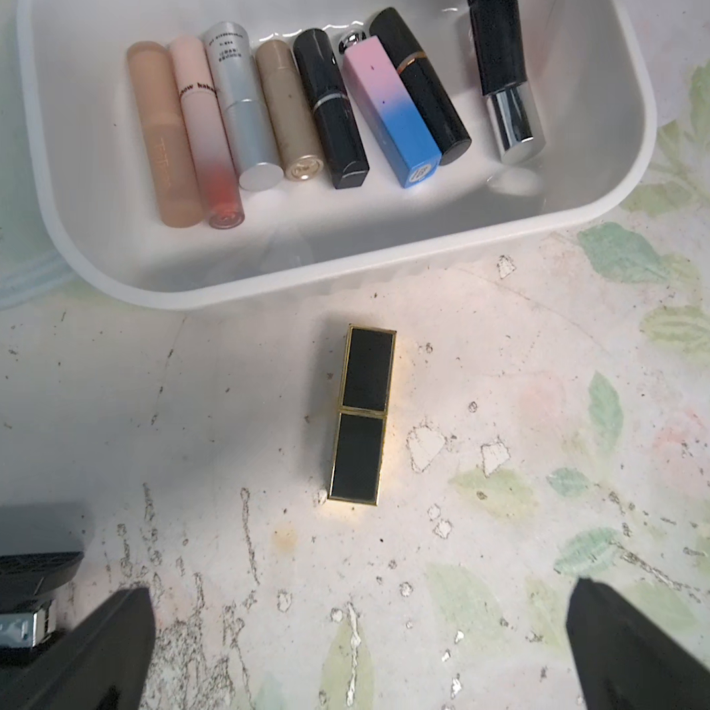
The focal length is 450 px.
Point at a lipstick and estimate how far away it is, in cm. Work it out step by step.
Pixel: (318, 66)
Edges: (307, 29), (354, 186)
Apparent span = sqrt((354 - 307)^2 + (186 - 29)^2) = 164 px
Actual span ≈ 8.0 cm
Distance from the camera = focal length * actual span / apparent span = 450 * 8.0 / 164 = 22.0 cm
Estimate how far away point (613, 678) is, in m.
0.077
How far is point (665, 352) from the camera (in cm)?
23.8
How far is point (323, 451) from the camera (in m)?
0.219
